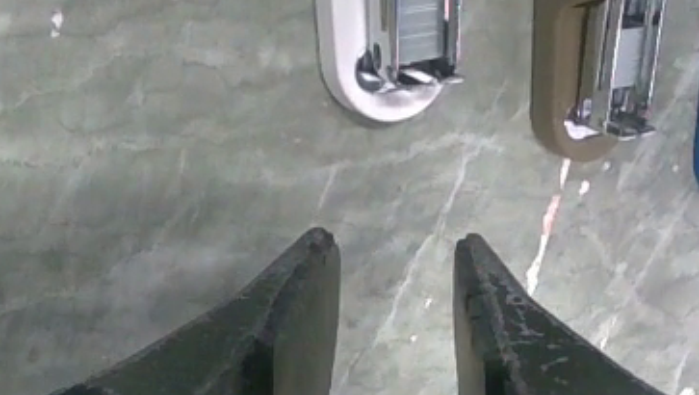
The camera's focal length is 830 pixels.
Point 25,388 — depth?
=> About 0.155 m
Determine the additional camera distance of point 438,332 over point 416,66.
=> About 0.043 m
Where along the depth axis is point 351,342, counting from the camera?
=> About 0.189 m
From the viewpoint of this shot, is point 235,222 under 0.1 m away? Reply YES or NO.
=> NO
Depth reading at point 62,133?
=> About 0.145 m
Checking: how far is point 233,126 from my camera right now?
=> About 0.159 m
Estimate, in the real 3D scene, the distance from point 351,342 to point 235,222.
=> About 0.042 m
